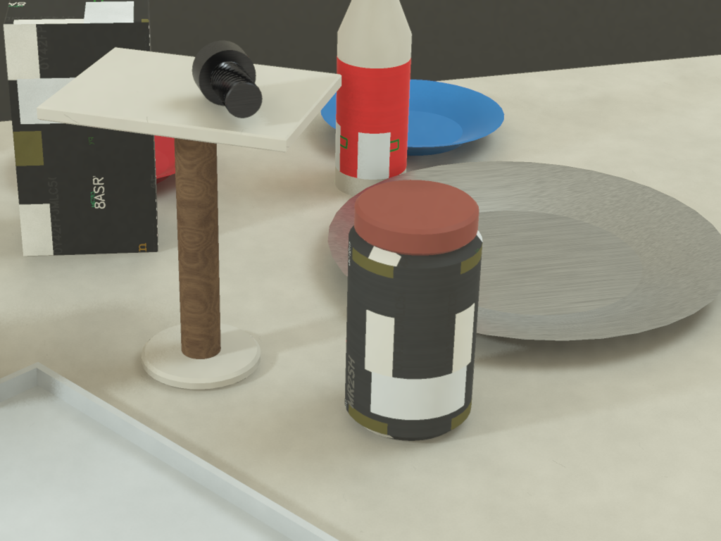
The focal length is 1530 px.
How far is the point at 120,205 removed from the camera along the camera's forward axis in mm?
1016

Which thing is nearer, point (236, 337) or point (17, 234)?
point (236, 337)

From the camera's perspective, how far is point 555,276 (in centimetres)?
101.0

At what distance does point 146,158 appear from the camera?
1.00m

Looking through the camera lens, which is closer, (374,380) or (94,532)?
(94,532)

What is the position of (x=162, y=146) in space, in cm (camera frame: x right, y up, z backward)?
(-15.3, 9.6, -118.3)

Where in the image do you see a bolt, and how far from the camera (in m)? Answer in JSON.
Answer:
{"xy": [227, 78], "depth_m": 0.782}

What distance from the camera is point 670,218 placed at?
107.0cm

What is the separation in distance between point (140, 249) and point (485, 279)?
23.3 cm

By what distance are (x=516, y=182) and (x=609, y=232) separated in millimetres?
88

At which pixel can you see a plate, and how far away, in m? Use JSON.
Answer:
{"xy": [573, 250], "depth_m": 1.045}

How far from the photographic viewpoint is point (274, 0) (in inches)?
148.86

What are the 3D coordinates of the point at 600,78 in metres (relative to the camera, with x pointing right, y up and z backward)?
(0.213, 0.171, -1.361)

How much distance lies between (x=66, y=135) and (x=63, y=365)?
0.17 metres

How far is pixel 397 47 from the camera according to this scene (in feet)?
3.53

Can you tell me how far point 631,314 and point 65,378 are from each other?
0.35m

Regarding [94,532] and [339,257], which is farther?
[339,257]

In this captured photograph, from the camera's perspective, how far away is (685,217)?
3.503 feet

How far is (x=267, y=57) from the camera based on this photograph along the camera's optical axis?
11.182 feet
